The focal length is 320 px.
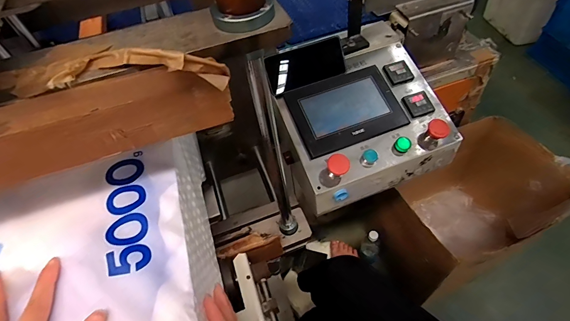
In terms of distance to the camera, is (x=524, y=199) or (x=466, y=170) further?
(x=466, y=170)

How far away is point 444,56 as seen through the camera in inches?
32.80

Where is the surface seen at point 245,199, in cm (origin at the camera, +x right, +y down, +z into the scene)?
(-10.6, 10.9, 89.3)

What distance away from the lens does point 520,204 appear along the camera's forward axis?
1.098 meters

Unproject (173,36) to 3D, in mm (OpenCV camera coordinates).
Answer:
(-92, -102, 269)

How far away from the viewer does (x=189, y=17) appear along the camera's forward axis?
28.9cm

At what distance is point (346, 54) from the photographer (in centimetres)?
68.7

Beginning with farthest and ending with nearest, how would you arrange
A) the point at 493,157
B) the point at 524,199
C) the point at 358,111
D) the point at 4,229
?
the point at 493,157 → the point at 524,199 → the point at 358,111 → the point at 4,229

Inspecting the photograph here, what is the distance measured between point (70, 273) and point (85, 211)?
63mm

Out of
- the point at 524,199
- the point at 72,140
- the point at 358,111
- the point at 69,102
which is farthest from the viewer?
the point at 524,199

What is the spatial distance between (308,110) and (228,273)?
13.18 inches

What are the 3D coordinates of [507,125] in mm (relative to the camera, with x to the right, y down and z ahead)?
(773, -121, 1077)

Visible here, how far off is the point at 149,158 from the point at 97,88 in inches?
5.66

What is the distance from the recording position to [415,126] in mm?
618

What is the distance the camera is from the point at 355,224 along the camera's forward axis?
4.265ft

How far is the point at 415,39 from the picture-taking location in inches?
30.37

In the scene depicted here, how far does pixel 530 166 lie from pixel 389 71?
0.863 metres

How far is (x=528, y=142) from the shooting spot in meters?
1.080

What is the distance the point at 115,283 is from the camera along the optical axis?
0.981 feet

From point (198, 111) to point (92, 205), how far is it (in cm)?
16.4

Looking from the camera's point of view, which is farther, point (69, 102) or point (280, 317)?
point (280, 317)

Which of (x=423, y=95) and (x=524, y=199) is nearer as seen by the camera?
(x=423, y=95)

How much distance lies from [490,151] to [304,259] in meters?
0.822
